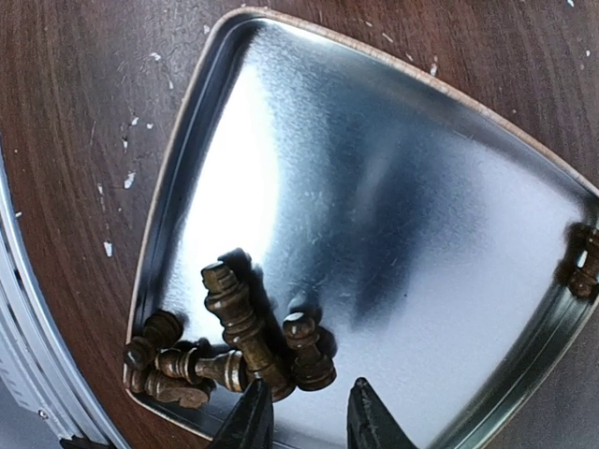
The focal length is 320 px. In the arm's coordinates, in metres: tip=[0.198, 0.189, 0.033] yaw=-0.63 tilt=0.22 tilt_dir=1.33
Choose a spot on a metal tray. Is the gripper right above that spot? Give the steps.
Metal tray: pixel (379, 194)
Where the gripper would land: (311, 373)
Offset right in the image ≈ 0.022 m
Offset up in the image ≈ 0.060 m
Image right, in the arm's axes = (cos(yaw), sin(yaw)) = (cos(-0.63), sin(-0.63)) = (0.808, -0.589)
Image up, in the arm's axes = (-sin(yaw), cos(yaw)) = (0.589, 0.808)
Move = offset right * image right + offset up * image up = 0.022 * (0.808, -0.589) + 0.060 * (0.589, 0.808) = (0.053, 0.036) m
New position = tip + move = (0.198, 0.189) + (0.053, 0.036) = (0.251, 0.225) m
Distance to move = sqrt(0.053^2 + 0.036^2) = 0.064 m
Lined up (within 0.02 m)? 0.064 >= 0.02, so no
